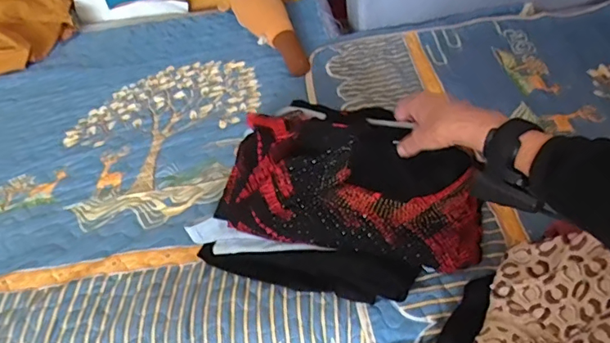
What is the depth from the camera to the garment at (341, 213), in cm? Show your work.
Edge pixels: (198, 251), (482, 251)
Physical span across the view ≈ 34.1 cm
Span in the image = 482 - 198 = 284 px
Focal length ≈ 490 px
Distance = focal length · physical span / span in the image = 490 · 34.1 / 284 = 58.8 cm
